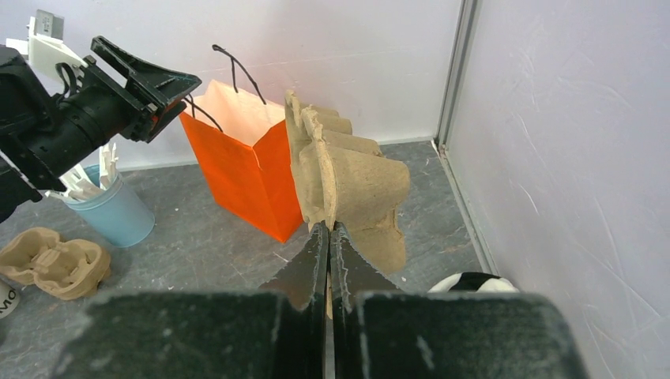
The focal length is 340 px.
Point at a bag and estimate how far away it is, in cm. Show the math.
Location: (233, 124)
Endpoints: (218, 81), (286, 240)
Apparent span = √((286 − 218)² + (240 − 81)²) = 173 px
Real span ≈ 33.4 cm
Depth = focal length × real span ÷ apparent span = 340 × 33.4 ÷ 173 = 65.6 cm
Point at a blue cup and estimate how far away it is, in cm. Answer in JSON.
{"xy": [114, 212], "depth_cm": 67.2}
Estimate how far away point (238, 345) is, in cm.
3.0
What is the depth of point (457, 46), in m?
0.715
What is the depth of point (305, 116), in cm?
17.5
